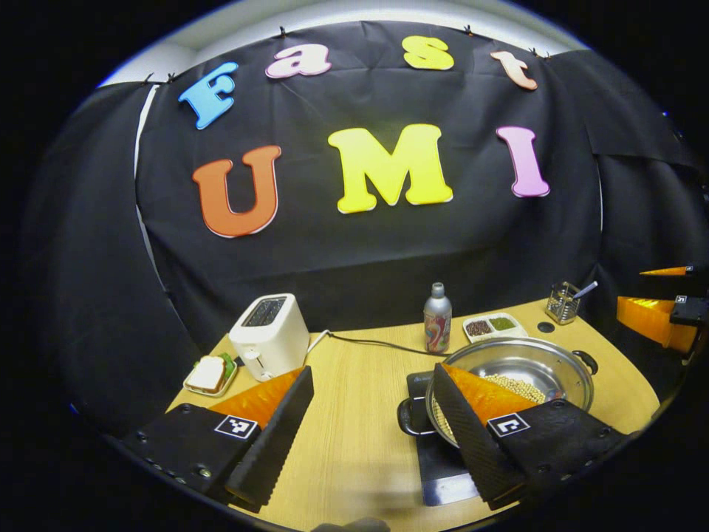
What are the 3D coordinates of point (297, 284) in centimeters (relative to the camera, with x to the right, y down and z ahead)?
(-17.3, 6.4, 69.5)

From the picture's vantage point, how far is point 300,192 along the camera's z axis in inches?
24.33

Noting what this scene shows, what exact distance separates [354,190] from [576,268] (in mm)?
869

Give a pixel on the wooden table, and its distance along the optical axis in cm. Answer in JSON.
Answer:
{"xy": [357, 414], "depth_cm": 35.7}

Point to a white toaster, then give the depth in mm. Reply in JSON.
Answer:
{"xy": [269, 334], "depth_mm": 416}

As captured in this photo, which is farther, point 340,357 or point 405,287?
point 405,287

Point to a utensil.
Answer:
(585, 291)

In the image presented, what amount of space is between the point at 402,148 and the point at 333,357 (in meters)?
0.659

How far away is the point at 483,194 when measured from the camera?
0.614 metres

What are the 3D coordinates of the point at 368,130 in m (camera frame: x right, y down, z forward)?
(0.029, -0.438, 0.570)

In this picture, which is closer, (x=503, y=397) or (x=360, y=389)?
(x=503, y=397)

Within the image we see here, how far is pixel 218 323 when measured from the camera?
72.4 centimetres

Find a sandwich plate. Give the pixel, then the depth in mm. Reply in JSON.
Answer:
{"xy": [209, 375], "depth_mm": 433}

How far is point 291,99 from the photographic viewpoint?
525mm

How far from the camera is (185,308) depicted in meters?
0.692

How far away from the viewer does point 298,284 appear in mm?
695

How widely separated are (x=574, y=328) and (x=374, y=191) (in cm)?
69.1

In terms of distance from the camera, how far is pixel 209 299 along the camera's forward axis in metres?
0.696

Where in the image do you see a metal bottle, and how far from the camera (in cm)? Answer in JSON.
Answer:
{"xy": [437, 319], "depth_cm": 44.7}

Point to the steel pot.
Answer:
(534, 362)

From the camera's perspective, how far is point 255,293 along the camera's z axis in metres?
0.698

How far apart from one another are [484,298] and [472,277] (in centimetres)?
10.8
